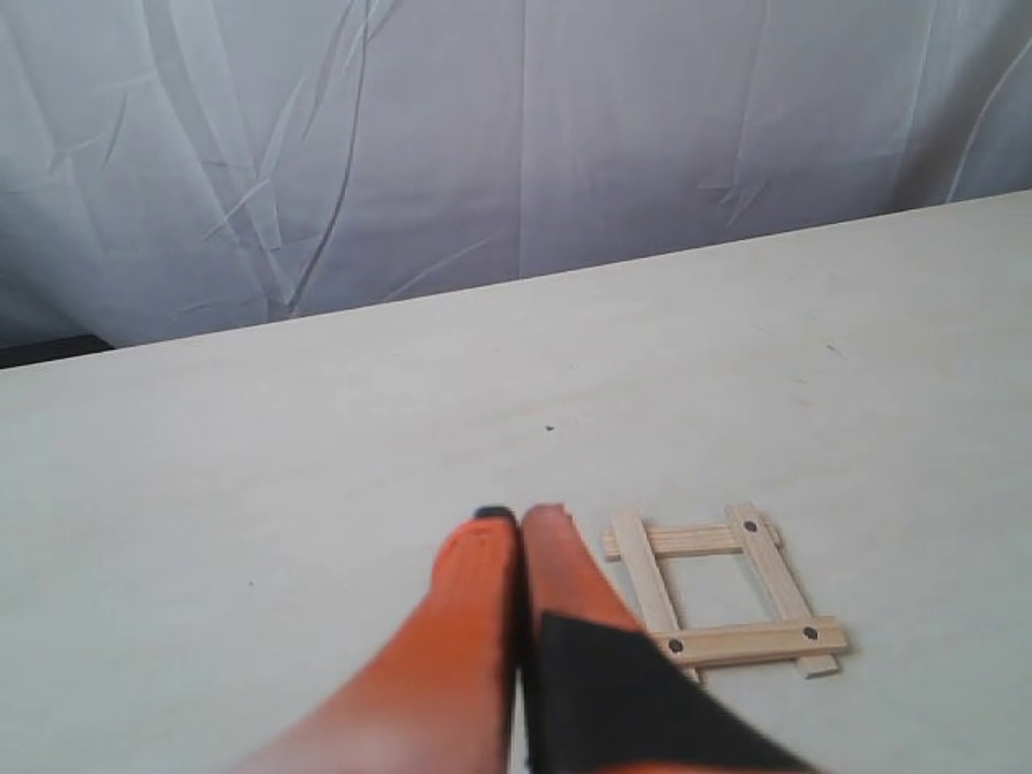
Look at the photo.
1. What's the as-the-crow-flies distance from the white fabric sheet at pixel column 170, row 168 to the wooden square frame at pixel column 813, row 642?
About 24 inches
